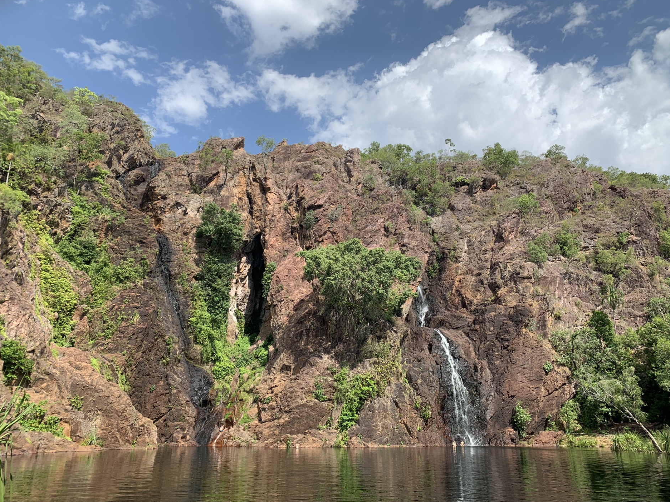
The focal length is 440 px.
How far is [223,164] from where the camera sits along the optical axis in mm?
55899

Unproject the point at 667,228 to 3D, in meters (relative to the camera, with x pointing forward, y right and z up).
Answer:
(61.59, 46.92, 3.24)

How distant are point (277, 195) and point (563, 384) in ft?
128

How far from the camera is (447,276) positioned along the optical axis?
56266 millimetres

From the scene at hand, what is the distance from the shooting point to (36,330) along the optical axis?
94.6 ft

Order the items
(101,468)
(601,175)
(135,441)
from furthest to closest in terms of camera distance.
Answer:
(601,175) > (135,441) > (101,468)

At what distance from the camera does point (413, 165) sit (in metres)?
73.6

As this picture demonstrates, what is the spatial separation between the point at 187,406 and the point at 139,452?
8.85 meters

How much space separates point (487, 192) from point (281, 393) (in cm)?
4960

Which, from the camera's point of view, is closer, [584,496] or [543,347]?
[584,496]

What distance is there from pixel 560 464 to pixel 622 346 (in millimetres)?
24590

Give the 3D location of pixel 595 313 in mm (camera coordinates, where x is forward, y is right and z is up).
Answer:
(45321, 27062, -6490)

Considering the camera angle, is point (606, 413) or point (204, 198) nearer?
point (606, 413)

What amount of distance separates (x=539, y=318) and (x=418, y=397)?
1720cm

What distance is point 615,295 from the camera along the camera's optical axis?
50.9 metres

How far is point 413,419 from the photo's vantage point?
127 feet

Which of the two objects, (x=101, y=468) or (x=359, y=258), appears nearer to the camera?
(x=101, y=468)

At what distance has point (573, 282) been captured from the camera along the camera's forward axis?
51.0 m

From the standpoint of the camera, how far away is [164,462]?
22802 mm

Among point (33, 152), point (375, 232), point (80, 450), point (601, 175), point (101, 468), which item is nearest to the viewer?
point (101, 468)

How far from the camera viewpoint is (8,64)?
50458 mm

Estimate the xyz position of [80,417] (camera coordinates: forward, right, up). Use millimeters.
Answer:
(28957, -16763, -11012)

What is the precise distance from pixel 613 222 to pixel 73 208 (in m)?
66.6
